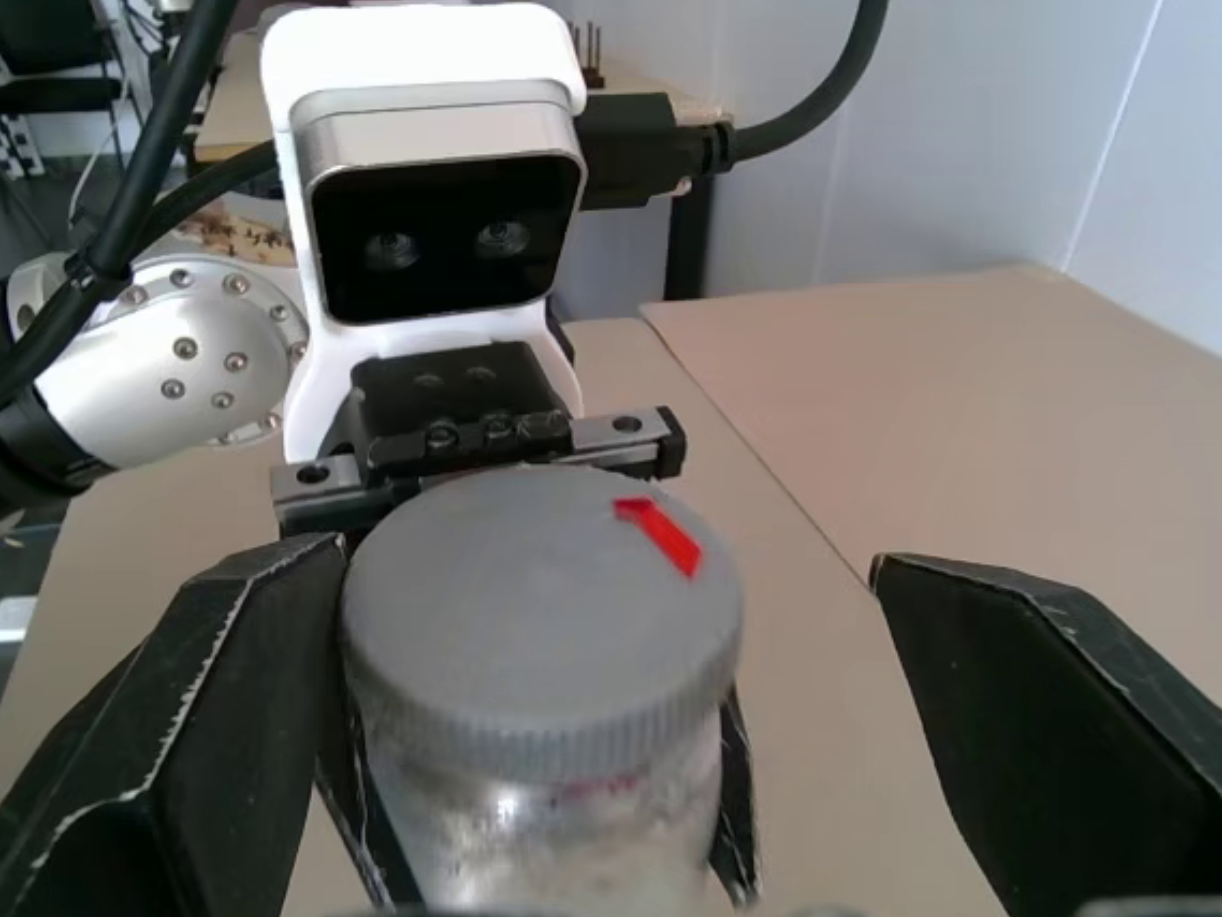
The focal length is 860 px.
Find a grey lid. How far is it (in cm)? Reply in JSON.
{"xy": [529, 641], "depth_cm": 8.9}
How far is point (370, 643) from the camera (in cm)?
9.1
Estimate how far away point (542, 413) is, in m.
0.147
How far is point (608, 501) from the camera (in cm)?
11.1
